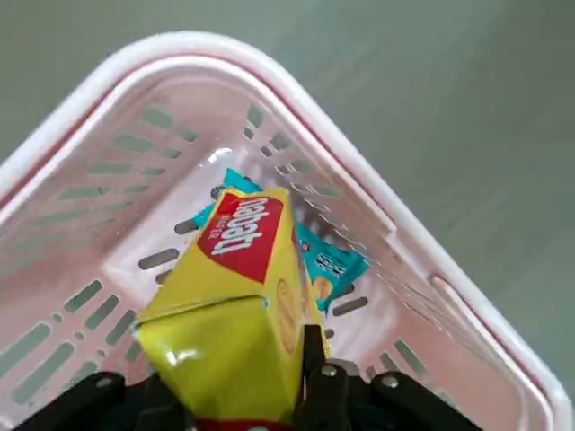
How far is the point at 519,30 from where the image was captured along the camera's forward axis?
28.8 centimetres

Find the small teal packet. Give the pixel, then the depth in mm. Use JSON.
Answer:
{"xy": [328, 259], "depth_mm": 260}

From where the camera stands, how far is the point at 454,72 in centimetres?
28.8

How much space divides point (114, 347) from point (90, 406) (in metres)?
0.150

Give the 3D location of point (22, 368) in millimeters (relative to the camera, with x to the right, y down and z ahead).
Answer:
(-131, 75, 170)

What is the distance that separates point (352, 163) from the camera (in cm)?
13.4

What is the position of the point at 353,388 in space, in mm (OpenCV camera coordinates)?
(20, 53, 106)

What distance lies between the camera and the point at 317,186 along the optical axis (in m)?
0.186

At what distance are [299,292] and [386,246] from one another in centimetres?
5.3

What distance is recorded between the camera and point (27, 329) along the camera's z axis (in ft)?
0.609

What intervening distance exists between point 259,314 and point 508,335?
0.129 metres

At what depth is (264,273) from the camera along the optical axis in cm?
9.4

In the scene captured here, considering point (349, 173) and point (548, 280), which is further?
point (548, 280)

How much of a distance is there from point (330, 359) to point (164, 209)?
194mm

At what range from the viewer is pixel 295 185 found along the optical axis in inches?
9.92

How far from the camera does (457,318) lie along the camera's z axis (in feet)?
0.552

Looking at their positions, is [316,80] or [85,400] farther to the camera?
[316,80]

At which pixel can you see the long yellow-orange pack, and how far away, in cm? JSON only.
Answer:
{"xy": [239, 306], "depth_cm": 8.5}

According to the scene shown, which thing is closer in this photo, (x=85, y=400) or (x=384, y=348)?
(x=85, y=400)
